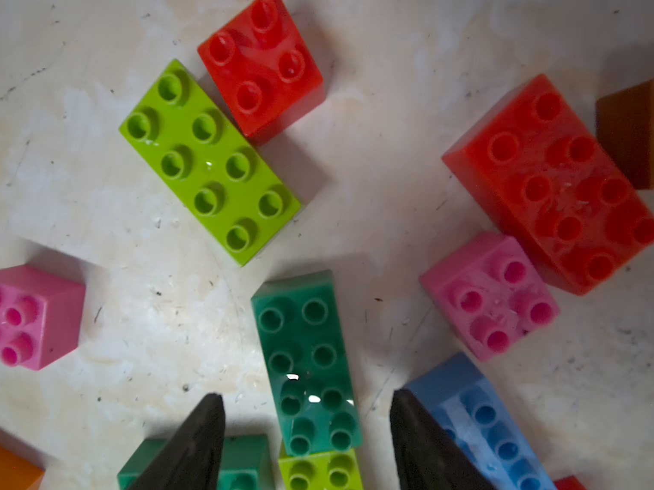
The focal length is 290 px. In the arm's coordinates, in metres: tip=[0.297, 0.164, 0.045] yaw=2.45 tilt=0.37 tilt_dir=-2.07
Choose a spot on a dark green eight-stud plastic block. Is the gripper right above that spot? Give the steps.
Dark green eight-stud plastic block: pixel (304, 339)
Going straight down, the gripper lands at: (307, 396)
Error right in the picture: about -0.002 m
Error up in the picture: about 0.021 m
Picture right, in the arm's axes = (cos(yaw), sin(yaw)) = (cos(2.45), sin(2.45)) = (-0.770, 0.638)
Picture up, in the arm's axes = (-sin(yaw), cos(yaw)) = (-0.638, -0.770)
Move = error right * picture right + error up * picture up = -0.002 * (-0.770, 0.638) + 0.021 * (-0.638, -0.770) = (-0.012, -0.017) m
New position = tip + move = (0.297, 0.164) + (-0.012, -0.017) = (0.285, 0.147) m
Distance to move = sqrt((-0.012)^2 + (-0.017)^2) = 0.021 m
Lined up (within 0.02 m)? 0.021 >= 0.02, so no
